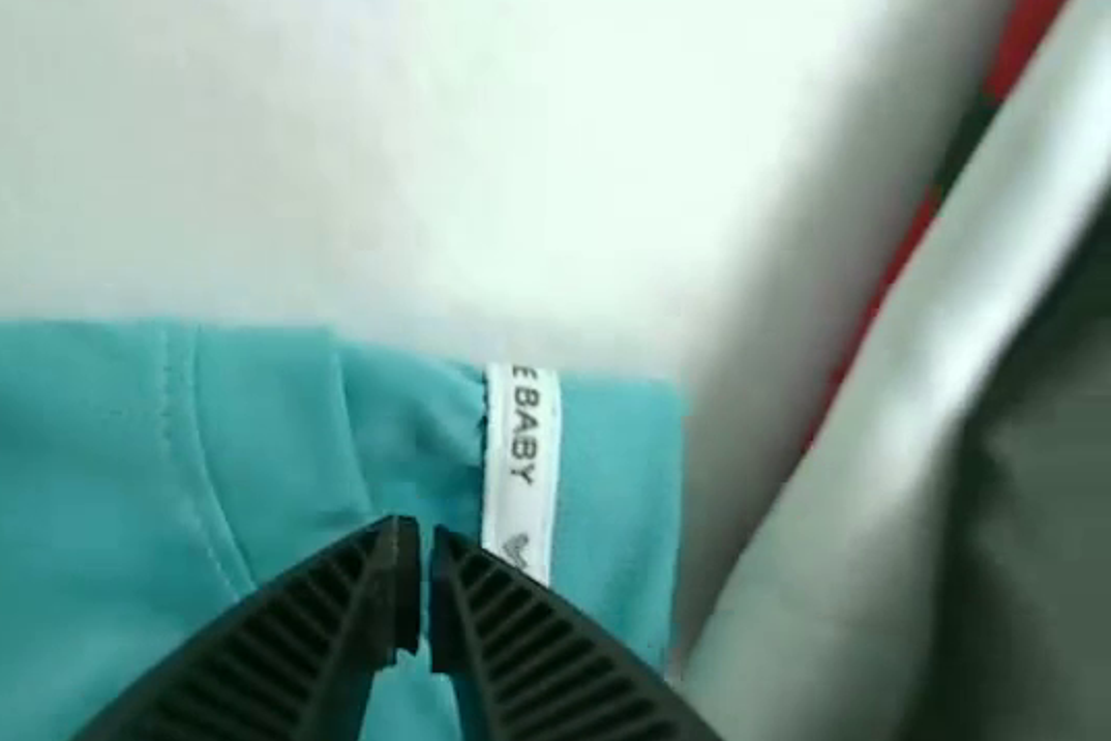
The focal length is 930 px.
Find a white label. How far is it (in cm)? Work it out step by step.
Location: (518, 460)
Endpoints: (485, 473), (557, 476)
Size in the image = sqrt((557 - 485)^2 + (476 - 473)^2) = 72 px
Real size: about 1.1 cm
Distance from the camera = focal length * real size / size in the image = 930 * 1.1 / 72 = 14.2 cm
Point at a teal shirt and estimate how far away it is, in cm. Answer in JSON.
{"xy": [36, 520], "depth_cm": 13.8}
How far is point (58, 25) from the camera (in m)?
0.126
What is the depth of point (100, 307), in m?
0.137
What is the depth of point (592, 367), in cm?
13.9
